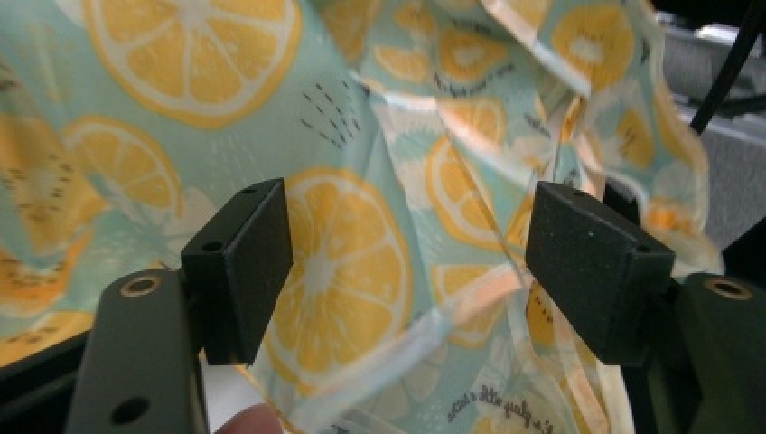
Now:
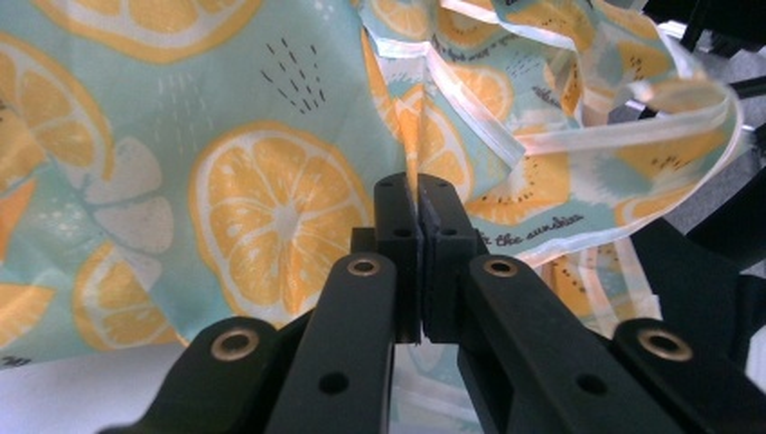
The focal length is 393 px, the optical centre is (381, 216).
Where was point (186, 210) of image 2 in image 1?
hidden
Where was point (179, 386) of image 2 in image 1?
on the gripper
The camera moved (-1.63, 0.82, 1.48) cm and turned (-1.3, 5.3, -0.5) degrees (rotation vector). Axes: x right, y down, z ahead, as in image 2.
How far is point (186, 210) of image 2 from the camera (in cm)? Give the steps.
Same point in image 1: hidden, so can't triangulate
Estimated depth ≈ 11.8 cm
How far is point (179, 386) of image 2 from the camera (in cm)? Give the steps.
Same point in image 1: it moves with the camera, so can't triangulate
Estimated depth ≈ 5.3 cm
